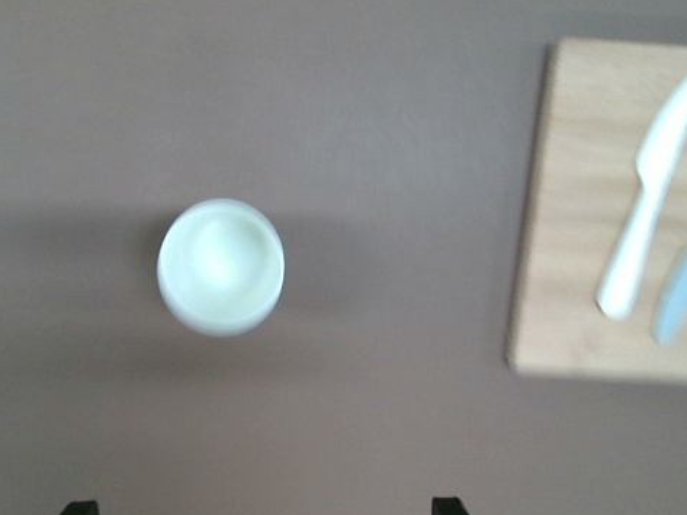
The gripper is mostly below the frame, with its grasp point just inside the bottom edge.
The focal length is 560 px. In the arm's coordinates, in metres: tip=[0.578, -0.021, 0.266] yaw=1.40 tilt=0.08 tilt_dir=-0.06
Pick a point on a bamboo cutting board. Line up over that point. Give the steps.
Bamboo cutting board: at (607, 89)
Where the gripper would land: (282, 315)
Gap right in the picture ≈ 0.228 m
Gap up in the picture ≈ 0.160 m
Picture right, in the arm's axes = (cos(yaw), sin(yaw)) = (cos(1.40), sin(1.40)) = (0.170, 0.985)
Picture up, in the arm's axes = (-sin(yaw), cos(yaw)) = (-0.985, 0.170)
Move = gap right · picture right + gap up · picture up = 0.228 · (0.170, 0.985) + 0.160 · (-0.985, 0.170) = (-0.119, 0.252) m
Target = tip + move = (0.578, -0.021) + (-0.119, 0.252) = (0.459, 0.231) m
Distance to move = √((-0.119)² + 0.252²) = 0.279 m
Lined up already (within 0.02 m)? 0.279 ≥ 0.02, so no
